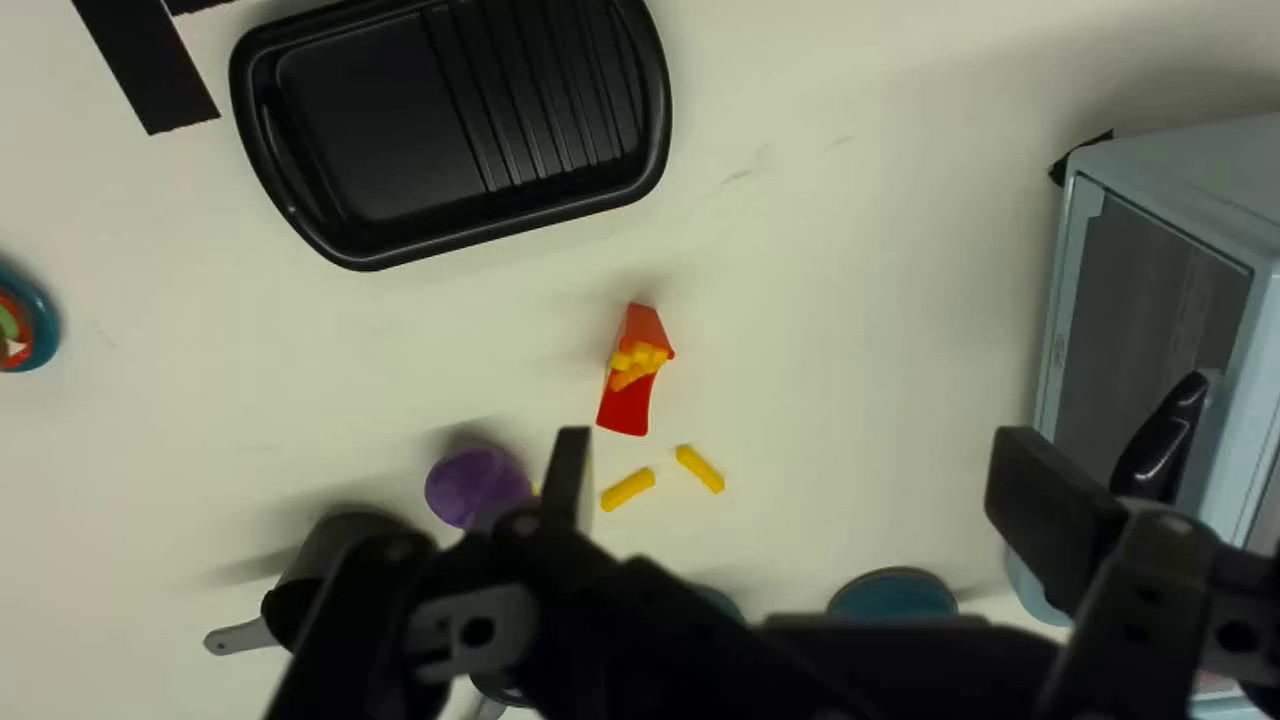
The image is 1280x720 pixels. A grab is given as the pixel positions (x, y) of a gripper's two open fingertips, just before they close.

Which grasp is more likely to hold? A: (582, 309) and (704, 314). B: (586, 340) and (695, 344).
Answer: B

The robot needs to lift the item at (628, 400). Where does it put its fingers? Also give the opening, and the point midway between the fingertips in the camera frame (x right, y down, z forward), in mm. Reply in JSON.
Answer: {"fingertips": [[595, 355], [667, 373]], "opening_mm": 53, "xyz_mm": [-8, 1, 512]}

